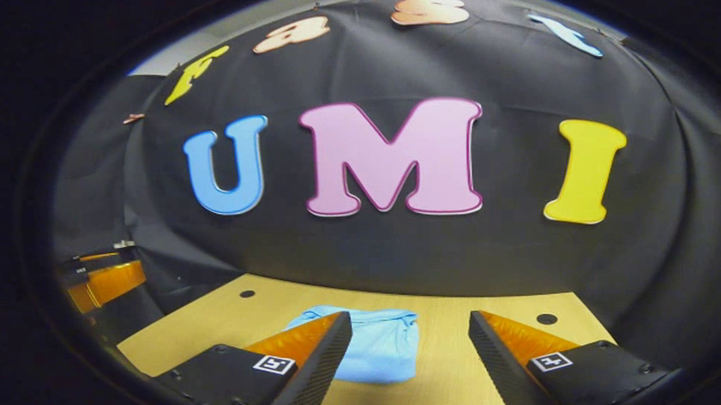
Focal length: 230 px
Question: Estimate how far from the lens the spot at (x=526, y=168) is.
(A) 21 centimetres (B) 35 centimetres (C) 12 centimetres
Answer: B

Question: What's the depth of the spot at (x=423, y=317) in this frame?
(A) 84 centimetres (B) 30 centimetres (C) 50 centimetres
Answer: C

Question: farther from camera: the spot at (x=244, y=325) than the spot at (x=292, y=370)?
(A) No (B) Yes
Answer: B

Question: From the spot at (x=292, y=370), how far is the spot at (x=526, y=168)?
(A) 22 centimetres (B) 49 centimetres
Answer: B

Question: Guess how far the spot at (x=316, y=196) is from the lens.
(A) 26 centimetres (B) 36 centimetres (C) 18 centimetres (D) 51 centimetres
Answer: D

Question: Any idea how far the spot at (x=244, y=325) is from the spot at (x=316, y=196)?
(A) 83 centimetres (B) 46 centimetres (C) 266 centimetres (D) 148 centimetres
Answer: B

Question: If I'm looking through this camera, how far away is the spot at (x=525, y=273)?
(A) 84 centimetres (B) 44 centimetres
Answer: B

